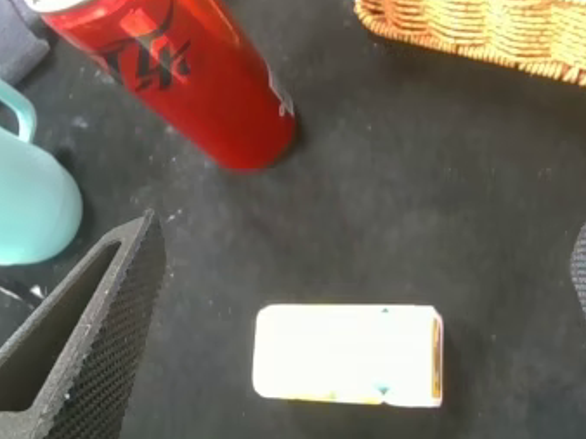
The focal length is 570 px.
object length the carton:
8.3cm
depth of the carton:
23.7cm
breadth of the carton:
4.1cm
